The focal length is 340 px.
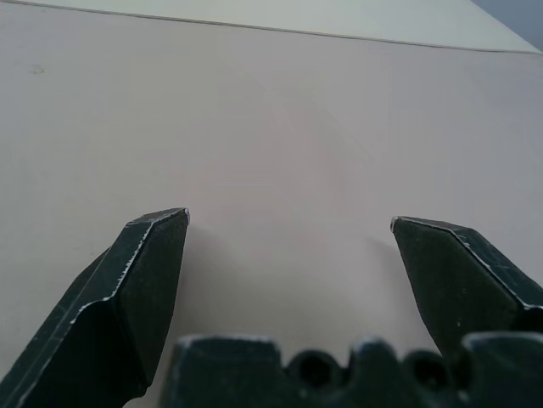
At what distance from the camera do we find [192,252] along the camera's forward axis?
111mm

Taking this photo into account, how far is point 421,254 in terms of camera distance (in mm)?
86

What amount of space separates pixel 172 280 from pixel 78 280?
24 mm

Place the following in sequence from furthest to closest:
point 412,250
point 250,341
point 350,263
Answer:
point 350,263
point 412,250
point 250,341

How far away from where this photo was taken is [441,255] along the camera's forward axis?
7.7cm

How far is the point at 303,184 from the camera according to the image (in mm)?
142

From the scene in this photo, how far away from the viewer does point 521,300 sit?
0.190 feet

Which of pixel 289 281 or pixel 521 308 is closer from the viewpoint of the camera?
pixel 521 308

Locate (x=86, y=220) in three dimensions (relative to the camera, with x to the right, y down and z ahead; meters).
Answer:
(-0.062, 0.006, 0.114)

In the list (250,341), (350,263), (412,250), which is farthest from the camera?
(350,263)

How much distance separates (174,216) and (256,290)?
0.122 ft

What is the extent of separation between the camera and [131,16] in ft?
0.71

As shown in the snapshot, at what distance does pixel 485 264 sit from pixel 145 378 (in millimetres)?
70

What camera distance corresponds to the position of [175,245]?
0.278 feet

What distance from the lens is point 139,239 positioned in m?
0.07

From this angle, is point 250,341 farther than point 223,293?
No

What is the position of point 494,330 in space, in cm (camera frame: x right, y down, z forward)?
(4.2, 2.4, 6.2)

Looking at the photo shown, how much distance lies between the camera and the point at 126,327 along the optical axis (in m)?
0.06

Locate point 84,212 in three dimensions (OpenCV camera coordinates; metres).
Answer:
(-0.064, 0.004, 0.116)

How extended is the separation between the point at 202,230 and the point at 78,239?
40 mm

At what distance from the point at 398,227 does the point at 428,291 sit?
0.068ft

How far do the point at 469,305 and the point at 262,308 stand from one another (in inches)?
2.18
